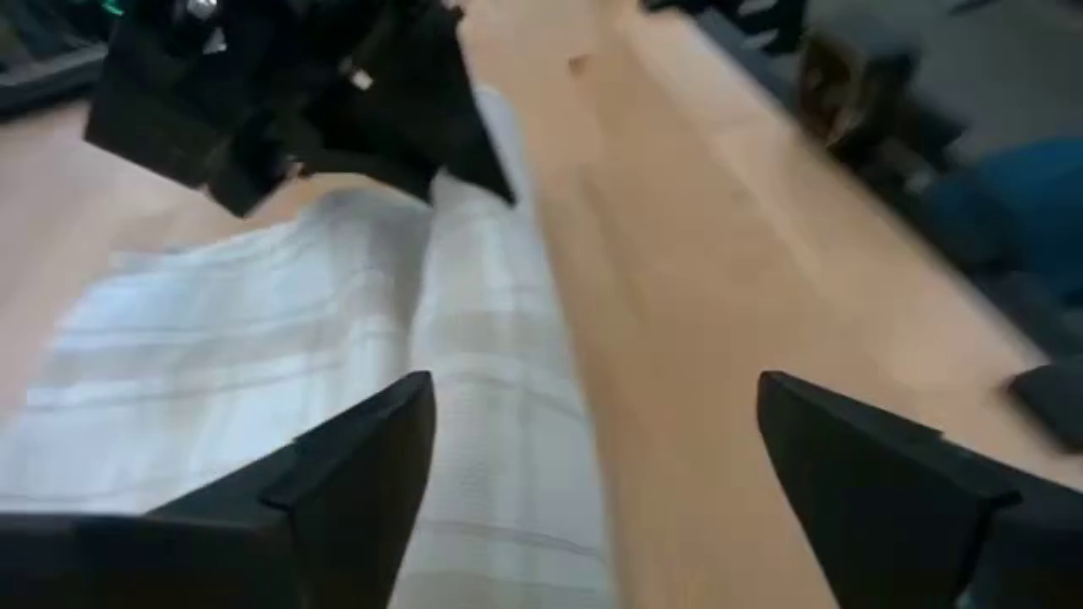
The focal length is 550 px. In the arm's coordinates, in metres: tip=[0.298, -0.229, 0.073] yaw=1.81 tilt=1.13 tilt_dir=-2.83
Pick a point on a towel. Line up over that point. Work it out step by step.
Towel: pixel (307, 339)
Going straight down, the gripper lands at: (619, 562)
Offset right in the picture ≈ -0.126 m
Offset up in the picture ≈ 0.095 m
Picture right, in the arm's axes = (cos(yaw), sin(yaw)) = (cos(1.81), sin(1.81)) = (-0.237, 0.972)
Picture up, in the arm's axes = (-sin(yaw), cos(yaw)) = (-0.972, -0.237)
Move = offset right × picture right + offset up × picture up = -0.126 × (-0.237, 0.972) + 0.095 × (-0.972, -0.237) = (-0.062, -0.145) m
Goal = tip + move = (0.298, -0.229) + (-0.062, -0.145) = (0.236, -0.374) m
Length of the move = √((-0.062)² + (-0.145)²) = 0.158 m
Lined up to begin with (within 0.02 m)? 0.158 ≥ 0.02, so no
